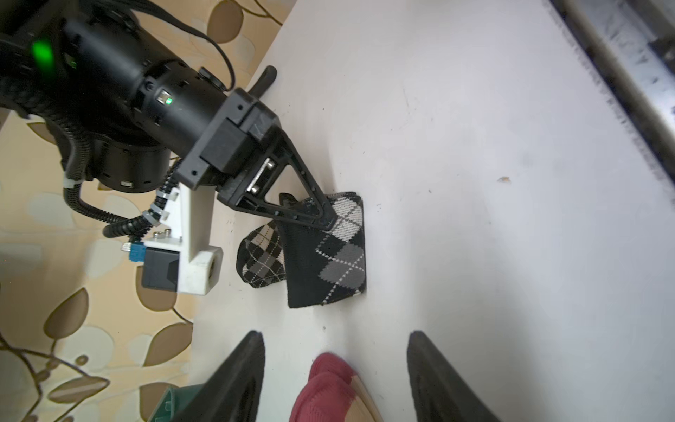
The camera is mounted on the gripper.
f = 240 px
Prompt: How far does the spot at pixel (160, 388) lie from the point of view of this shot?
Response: about 0.498 m

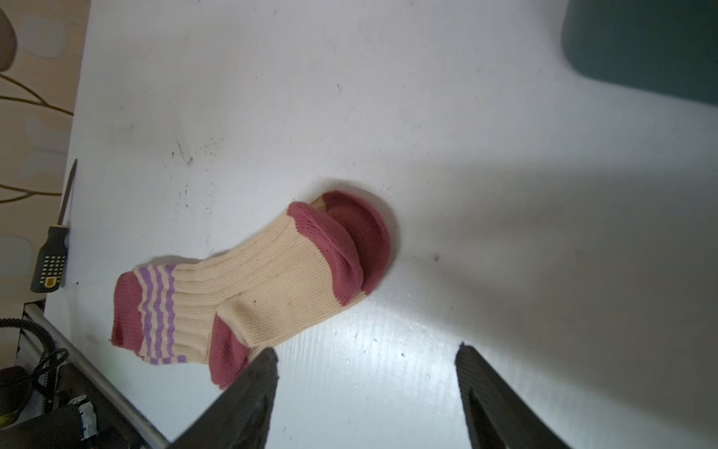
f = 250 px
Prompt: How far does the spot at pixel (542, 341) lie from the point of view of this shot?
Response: about 0.123 m

